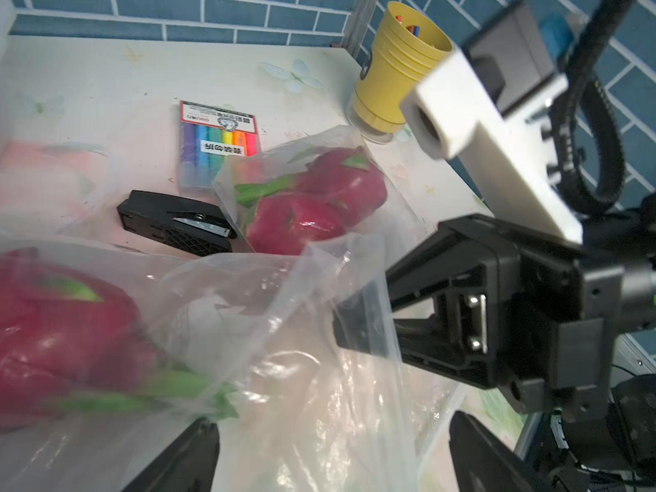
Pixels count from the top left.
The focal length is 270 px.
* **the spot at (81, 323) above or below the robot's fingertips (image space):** above
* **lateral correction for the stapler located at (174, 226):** left
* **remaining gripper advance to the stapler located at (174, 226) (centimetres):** 17
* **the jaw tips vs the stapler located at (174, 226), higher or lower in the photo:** lower
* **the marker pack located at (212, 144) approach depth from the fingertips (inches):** 11
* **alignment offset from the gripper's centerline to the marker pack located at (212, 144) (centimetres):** left: 14, up: 6
